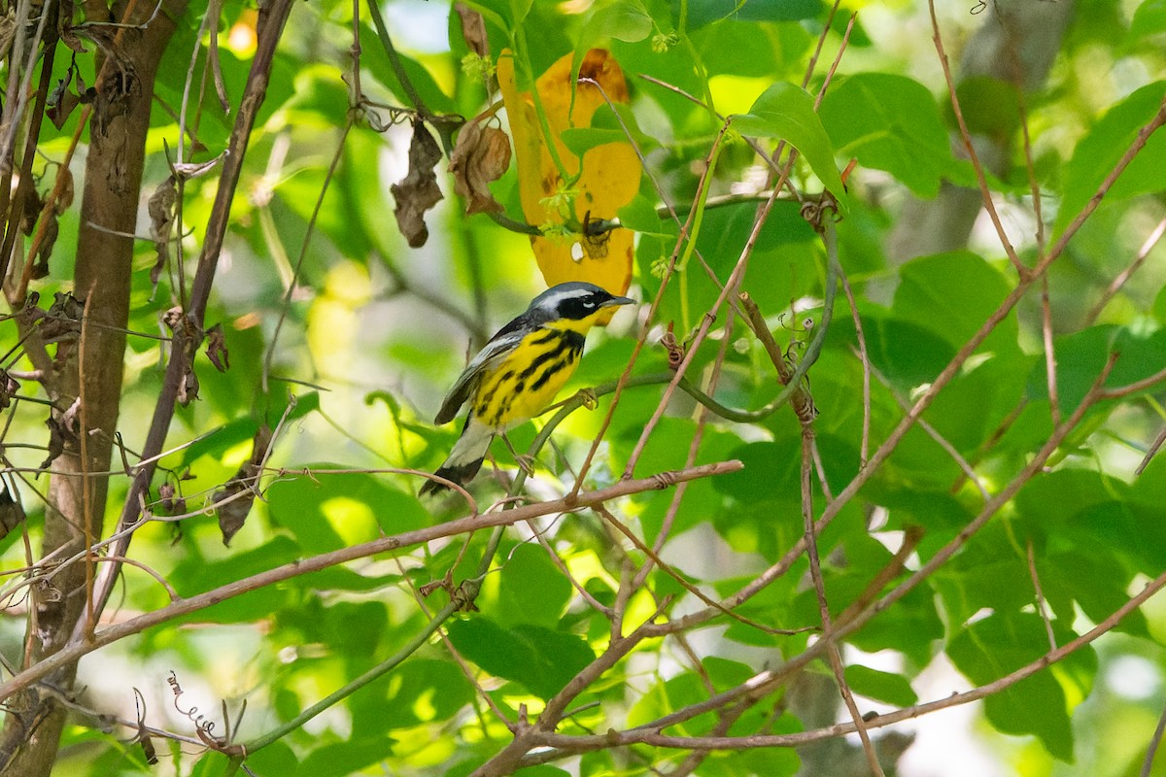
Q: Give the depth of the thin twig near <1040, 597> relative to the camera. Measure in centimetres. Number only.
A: 71.1
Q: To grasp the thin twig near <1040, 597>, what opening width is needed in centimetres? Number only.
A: 0.3
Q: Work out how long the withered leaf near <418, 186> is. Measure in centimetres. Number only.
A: 5.5
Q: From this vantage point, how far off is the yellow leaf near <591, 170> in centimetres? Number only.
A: 71.2
